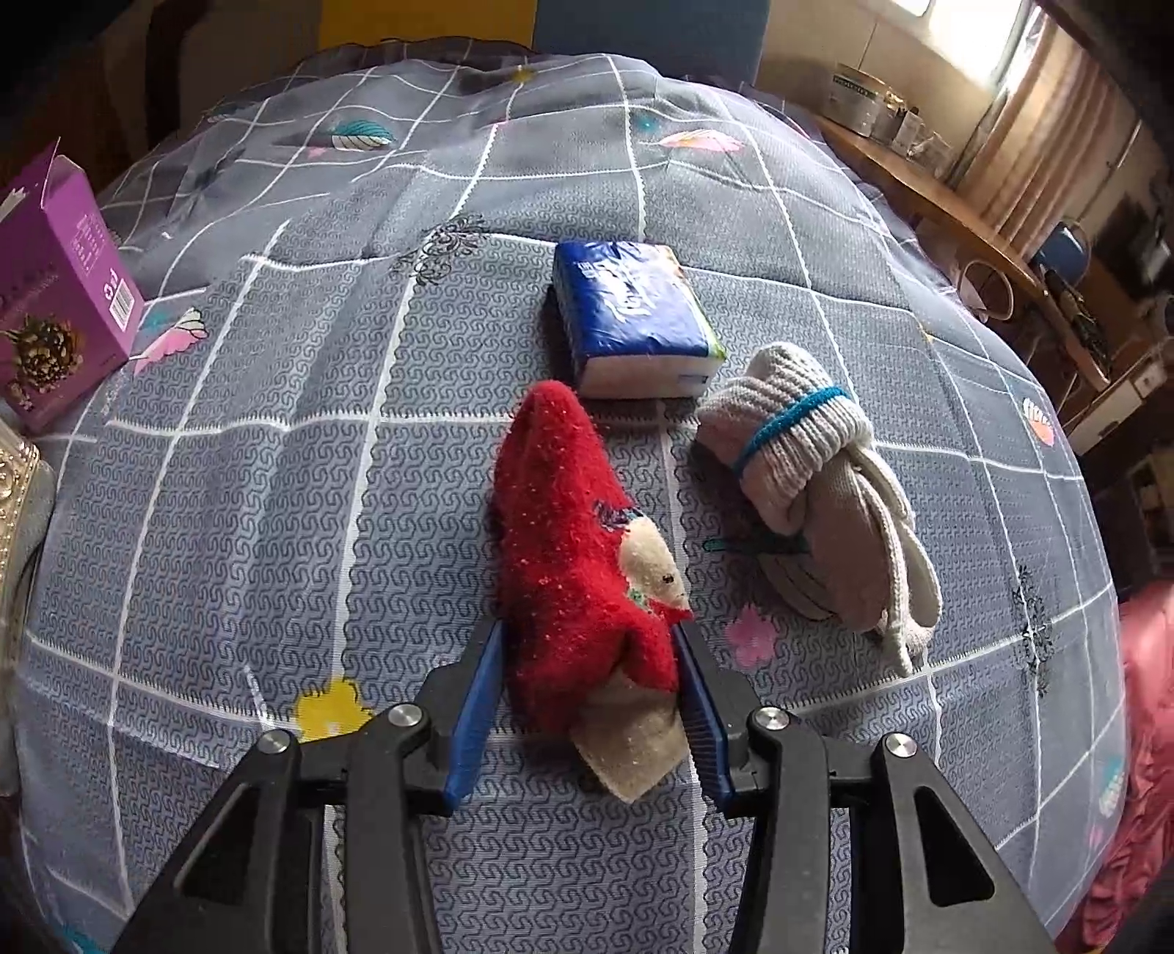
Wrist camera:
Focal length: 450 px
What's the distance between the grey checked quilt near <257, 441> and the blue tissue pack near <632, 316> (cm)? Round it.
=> 15 cm
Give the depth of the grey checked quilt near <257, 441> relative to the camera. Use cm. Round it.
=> 14 cm
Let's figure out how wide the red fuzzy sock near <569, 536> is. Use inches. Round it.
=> 2 in
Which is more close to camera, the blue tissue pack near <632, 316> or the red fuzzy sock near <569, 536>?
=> The red fuzzy sock
